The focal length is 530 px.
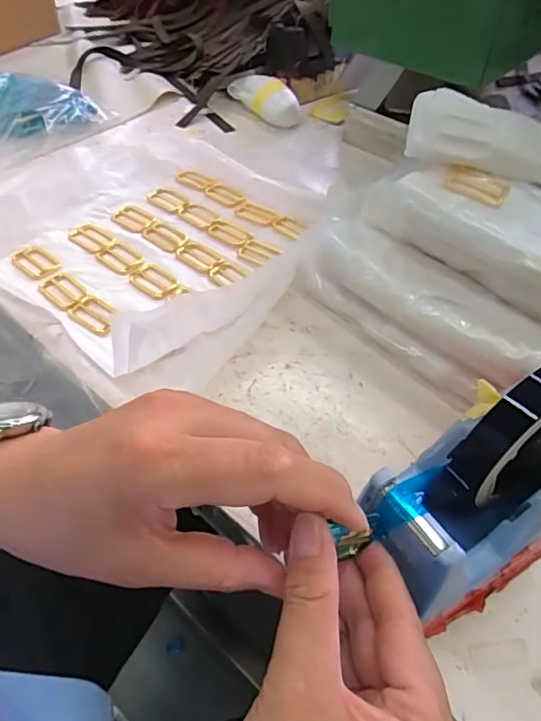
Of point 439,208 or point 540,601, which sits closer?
point 540,601

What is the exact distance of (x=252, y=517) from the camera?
0.269 metres

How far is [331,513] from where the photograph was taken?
8.53 inches

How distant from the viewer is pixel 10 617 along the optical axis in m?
0.410

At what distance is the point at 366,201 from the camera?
18.01 inches

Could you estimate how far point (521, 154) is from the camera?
40.4 cm

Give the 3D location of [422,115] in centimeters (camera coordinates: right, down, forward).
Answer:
(11.7, -18.9, 40.8)

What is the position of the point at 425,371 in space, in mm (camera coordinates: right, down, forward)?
(124, 9, 424)

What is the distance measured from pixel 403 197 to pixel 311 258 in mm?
91

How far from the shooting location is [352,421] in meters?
0.402

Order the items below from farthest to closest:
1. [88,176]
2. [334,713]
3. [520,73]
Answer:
1. [520,73]
2. [88,176]
3. [334,713]

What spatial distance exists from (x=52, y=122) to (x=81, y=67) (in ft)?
0.662

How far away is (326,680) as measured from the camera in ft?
0.633

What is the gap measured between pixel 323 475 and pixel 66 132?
25.53 inches

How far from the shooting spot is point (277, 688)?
0.192 metres

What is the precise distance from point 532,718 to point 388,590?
0.126 meters

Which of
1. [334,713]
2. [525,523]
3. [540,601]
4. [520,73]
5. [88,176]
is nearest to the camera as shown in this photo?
[334,713]

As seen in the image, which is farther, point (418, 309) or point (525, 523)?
point (418, 309)

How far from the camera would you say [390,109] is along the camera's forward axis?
633 mm

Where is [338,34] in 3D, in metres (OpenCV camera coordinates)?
(0.060, -0.289, 0.467)

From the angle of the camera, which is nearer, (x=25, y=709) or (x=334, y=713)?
(x=334, y=713)

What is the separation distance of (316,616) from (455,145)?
352 mm

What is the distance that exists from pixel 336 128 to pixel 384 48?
0.277 metres
